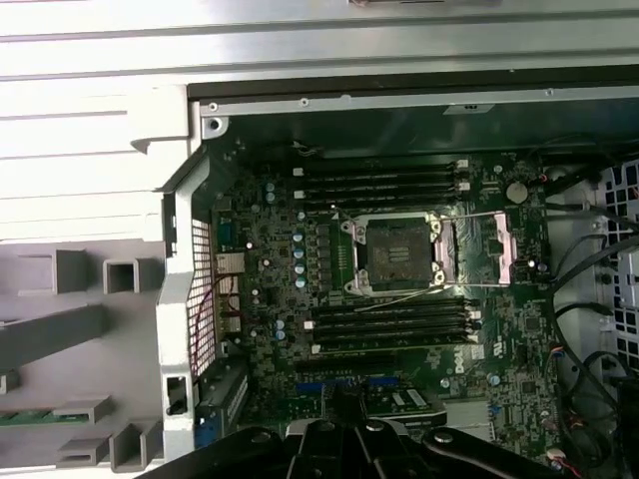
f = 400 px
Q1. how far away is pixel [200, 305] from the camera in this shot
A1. roughly 261 millimetres

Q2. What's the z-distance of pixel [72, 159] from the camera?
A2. roughly 379 millimetres

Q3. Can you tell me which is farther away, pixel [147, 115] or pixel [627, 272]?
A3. pixel [627, 272]

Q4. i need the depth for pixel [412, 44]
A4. roughly 386 millimetres

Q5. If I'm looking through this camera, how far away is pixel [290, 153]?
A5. roughly 340 millimetres

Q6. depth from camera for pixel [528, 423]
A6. roughly 363 millimetres

